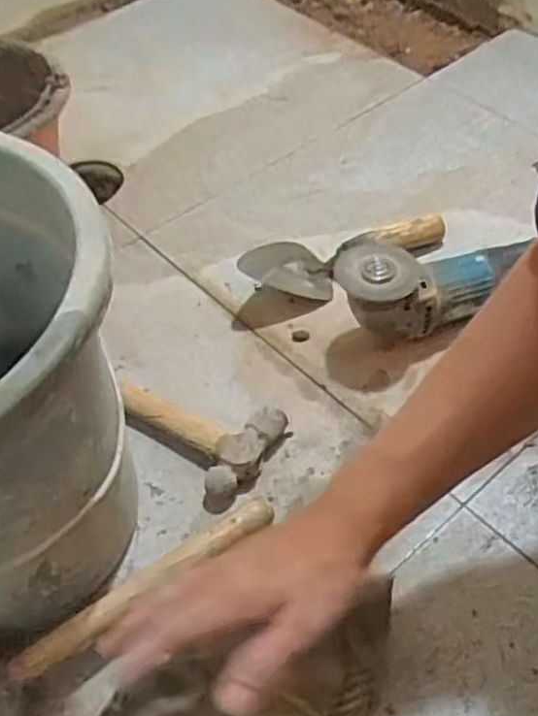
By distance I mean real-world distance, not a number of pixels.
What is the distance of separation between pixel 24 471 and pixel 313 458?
0.963 ft

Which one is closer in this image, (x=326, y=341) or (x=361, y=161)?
(x=326, y=341)

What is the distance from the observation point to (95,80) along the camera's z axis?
3.809 feet

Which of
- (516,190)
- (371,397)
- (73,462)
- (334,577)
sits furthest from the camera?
(516,190)

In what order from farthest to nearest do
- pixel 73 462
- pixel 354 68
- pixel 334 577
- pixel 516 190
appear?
1. pixel 354 68
2. pixel 516 190
3. pixel 73 462
4. pixel 334 577

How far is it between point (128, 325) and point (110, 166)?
32.3 centimetres

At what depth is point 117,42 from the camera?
3.942ft

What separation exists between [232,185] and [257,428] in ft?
1.35

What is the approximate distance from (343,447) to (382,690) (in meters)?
0.23

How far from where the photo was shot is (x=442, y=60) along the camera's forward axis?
3.832 feet

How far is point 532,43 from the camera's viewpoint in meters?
1.10

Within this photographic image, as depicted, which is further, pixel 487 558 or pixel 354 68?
pixel 354 68

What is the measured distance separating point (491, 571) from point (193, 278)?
0.47 m

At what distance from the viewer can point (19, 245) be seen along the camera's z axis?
0.56 m

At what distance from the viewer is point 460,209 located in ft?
2.88

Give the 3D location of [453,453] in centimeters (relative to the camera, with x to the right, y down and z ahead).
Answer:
(11.8, 6.1, 43.2)

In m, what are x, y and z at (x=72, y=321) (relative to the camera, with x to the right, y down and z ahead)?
(-0.102, -0.018, 0.385)

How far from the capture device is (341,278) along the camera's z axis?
675 mm

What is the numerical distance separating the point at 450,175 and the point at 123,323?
456 mm

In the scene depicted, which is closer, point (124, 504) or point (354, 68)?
point (124, 504)

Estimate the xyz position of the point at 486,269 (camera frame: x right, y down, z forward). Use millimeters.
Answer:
(223, -90, 706)

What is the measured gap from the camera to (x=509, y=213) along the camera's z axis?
86.3 cm

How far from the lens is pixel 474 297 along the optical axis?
0.70 metres
